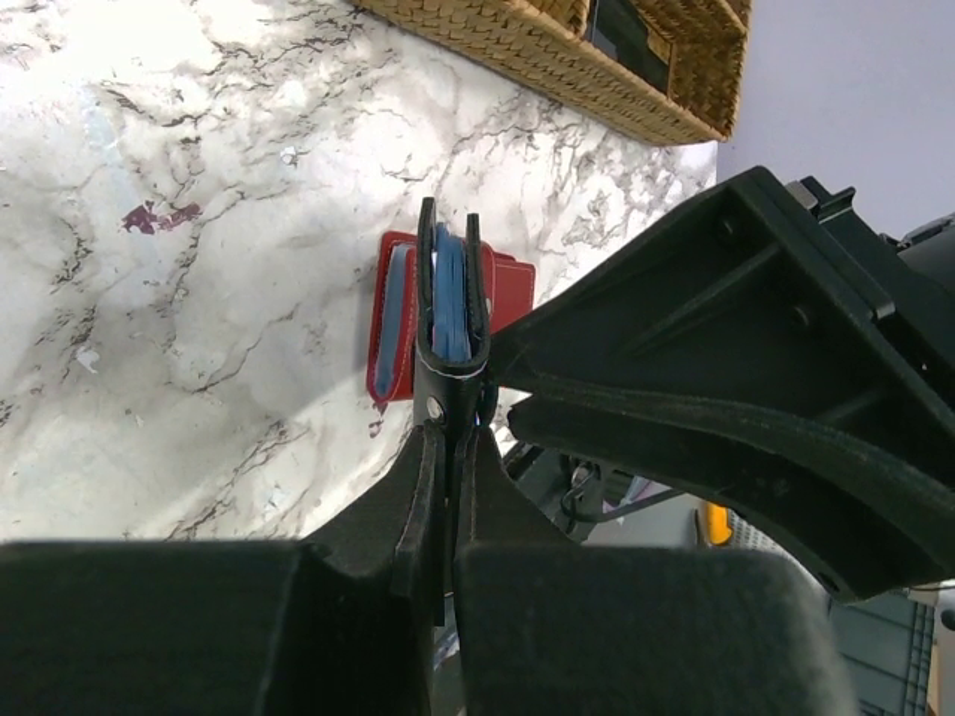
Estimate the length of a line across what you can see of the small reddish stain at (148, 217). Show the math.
True size: about 2.2 cm
Edge pixels: (123, 217), (194, 217)
Apparent size = 194 - 123 = 71 px
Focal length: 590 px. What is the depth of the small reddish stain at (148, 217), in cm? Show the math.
Distance from the camera = focal length * true size / apparent size = 590 * 2.2 / 71 = 18.3 cm
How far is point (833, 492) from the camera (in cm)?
17.2
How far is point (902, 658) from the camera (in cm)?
211.0
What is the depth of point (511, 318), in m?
0.325
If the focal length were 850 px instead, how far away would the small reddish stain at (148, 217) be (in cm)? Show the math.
Distance from the camera = focal length * true size / apparent size = 850 * 2.2 / 71 = 26.3 cm
